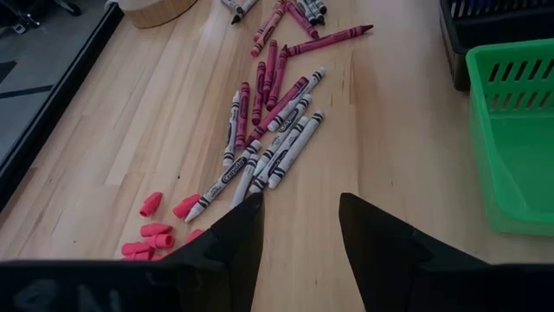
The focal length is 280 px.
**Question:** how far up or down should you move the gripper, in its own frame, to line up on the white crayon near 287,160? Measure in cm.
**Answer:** 2.6 down

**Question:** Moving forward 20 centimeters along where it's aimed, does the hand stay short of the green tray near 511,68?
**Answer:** no

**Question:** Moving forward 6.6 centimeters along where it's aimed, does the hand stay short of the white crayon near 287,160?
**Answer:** yes

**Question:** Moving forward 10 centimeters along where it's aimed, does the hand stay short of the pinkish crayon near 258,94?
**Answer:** yes

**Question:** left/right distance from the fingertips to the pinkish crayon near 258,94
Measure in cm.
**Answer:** 3.1 left

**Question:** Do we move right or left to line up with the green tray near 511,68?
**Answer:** right

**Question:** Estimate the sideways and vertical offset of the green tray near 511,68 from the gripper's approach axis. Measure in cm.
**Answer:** 13.9 right, 4.8 up

